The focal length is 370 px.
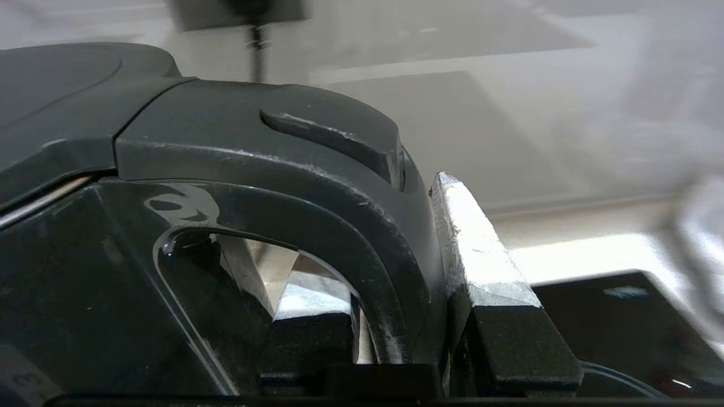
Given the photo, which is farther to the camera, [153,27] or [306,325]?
[153,27]

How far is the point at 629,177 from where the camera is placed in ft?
1.317

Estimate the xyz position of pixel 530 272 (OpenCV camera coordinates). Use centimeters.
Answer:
(19.0, 7.3, 41.2)

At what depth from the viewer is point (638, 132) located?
36.3cm

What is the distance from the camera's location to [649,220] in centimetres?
43.3

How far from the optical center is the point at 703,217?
0.398 meters

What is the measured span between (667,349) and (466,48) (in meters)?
0.330

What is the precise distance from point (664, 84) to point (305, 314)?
405 millimetres

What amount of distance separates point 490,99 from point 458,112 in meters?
0.029

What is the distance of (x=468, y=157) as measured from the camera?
35.5 cm

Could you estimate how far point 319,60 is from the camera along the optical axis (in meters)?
0.278

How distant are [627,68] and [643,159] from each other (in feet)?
0.399

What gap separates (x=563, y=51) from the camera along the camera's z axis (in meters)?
0.300

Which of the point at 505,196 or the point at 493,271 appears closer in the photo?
the point at 493,271

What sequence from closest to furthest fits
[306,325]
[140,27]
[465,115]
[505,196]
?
1. [306,325]
2. [140,27]
3. [465,115]
4. [505,196]

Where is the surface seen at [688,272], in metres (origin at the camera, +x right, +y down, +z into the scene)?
(0.345, 0.069, 0.384)

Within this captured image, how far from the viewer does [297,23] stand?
0.851ft

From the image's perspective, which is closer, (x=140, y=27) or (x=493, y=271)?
(x=493, y=271)

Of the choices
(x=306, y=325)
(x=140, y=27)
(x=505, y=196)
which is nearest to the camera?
(x=306, y=325)

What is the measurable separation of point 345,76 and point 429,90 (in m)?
0.071

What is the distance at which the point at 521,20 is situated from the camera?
27.9cm

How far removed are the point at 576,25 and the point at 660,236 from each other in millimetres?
289

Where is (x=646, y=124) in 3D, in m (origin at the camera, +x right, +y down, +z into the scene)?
(0.280, -0.082, 0.358)
